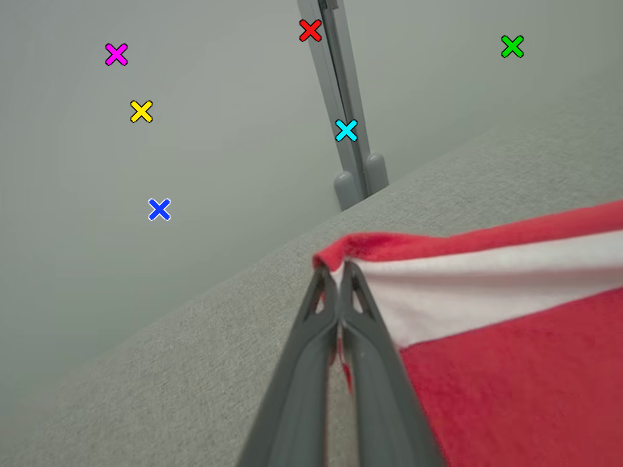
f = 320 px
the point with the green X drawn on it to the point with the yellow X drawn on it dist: 67.4 centimeters
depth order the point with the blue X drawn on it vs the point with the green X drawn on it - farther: the point with the green X drawn on it
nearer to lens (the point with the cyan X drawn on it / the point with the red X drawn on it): the point with the red X drawn on it
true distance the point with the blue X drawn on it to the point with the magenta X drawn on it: 18.2 centimeters
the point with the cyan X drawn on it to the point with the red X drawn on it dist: 15.3 centimeters
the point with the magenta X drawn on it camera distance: 36.0 centimeters
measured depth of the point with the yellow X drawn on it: 39.4 centimeters
